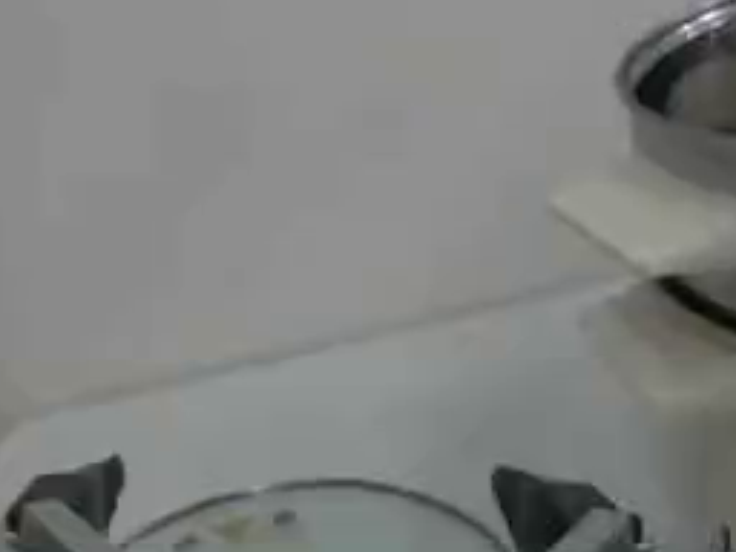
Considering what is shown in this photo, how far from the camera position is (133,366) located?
2.391 feet

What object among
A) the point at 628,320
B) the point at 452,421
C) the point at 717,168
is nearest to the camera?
the point at 717,168

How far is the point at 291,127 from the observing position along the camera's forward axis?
65.7cm

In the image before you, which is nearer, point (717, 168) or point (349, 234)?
point (717, 168)

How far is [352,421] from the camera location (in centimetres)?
63.1

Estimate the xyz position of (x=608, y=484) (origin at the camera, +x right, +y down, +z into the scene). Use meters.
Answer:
(0.125, 0.110, 0.521)

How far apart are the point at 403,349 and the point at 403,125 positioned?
0.161 m

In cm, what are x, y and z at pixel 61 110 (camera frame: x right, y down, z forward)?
(-21.5, -11.6, 64.1)

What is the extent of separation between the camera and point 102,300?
70.3cm

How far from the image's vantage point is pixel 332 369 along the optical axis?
69.4cm

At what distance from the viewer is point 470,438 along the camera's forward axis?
58.3 cm

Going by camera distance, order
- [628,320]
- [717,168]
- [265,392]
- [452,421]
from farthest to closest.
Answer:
[265,392]
[452,421]
[628,320]
[717,168]

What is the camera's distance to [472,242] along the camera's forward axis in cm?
70.2

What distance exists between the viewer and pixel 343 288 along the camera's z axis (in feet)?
2.331

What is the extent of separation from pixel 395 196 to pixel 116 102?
20.8 cm

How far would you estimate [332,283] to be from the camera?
0.709 meters

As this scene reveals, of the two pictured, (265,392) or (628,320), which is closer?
(628,320)

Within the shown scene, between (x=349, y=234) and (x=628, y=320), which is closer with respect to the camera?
(x=628, y=320)

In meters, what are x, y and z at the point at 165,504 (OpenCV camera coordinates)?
(-0.129, 0.144, 0.595)

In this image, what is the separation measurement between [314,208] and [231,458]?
7.34 inches

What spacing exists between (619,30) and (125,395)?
449mm

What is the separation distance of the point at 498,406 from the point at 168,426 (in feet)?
0.775

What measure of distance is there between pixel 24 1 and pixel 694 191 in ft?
1.508
